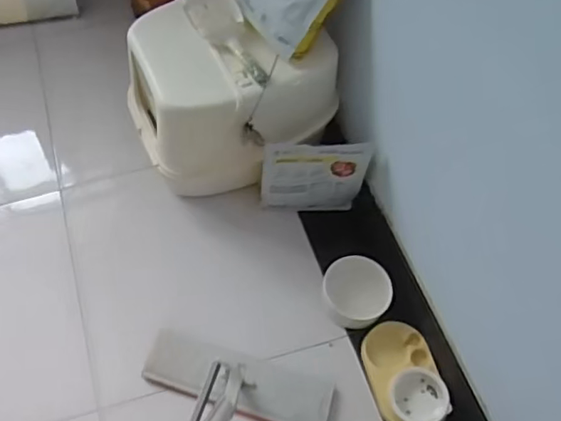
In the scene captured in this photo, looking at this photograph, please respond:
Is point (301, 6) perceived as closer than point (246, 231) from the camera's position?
Yes

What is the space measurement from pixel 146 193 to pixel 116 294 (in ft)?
0.922

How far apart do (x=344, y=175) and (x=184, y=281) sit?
0.496m

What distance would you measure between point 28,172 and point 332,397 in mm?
1628

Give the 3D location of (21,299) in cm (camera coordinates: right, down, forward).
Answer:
(-67.8, 23.4, 140.0)

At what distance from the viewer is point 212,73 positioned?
126.0 centimetres

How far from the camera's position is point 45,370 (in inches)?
49.77

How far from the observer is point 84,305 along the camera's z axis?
1383 millimetres

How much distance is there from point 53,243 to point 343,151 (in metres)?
0.878

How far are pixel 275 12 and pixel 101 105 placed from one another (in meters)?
0.978

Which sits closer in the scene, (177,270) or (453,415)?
(453,415)

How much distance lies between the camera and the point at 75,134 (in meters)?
1.979

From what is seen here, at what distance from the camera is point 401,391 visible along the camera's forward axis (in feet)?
4.327

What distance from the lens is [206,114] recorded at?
124.9cm

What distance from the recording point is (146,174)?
4.912 feet

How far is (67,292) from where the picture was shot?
1406 mm

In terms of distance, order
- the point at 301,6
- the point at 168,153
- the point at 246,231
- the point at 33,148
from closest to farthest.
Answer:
the point at 301,6 < the point at 168,153 < the point at 246,231 < the point at 33,148

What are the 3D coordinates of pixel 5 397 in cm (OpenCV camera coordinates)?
(-62.5, 42.5, 121.5)

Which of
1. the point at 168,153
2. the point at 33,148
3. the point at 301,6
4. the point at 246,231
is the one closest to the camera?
the point at 301,6

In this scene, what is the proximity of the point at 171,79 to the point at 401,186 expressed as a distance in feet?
1.934

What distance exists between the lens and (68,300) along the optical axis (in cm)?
138.4

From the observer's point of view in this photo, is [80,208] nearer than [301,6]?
No

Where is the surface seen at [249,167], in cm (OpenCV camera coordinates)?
(-7.6, -10.3, 133.6)
